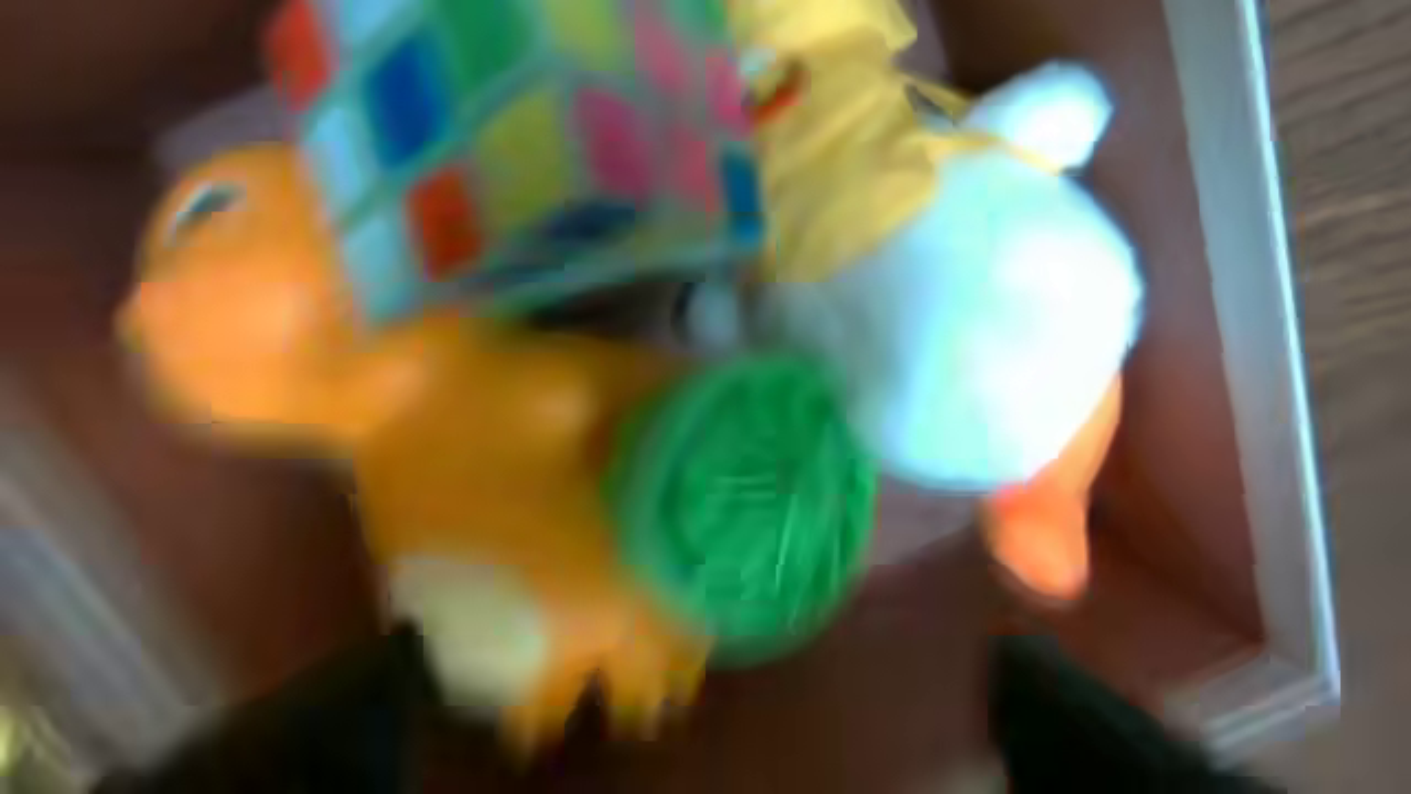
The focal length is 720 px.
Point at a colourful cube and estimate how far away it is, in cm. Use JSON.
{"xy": [530, 133], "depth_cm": 10.2}
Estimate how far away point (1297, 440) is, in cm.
12.3
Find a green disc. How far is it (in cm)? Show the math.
Pixel: (739, 506)
Opposite edges: (657, 590), (846, 417)
Span in pixels = √((846 − 657)² + (590 − 417)²) = 256 px
Physical span ≈ 5.0 cm
Depth = focal length × physical span ÷ span in pixels = 720 × 5.0 ÷ 256 = 14.1 cm
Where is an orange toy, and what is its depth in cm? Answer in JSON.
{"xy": [378, 420], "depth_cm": 14.2}
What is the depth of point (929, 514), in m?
0.224
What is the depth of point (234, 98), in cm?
16.5
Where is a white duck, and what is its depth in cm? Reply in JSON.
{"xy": [968, 351], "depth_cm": 13.1}
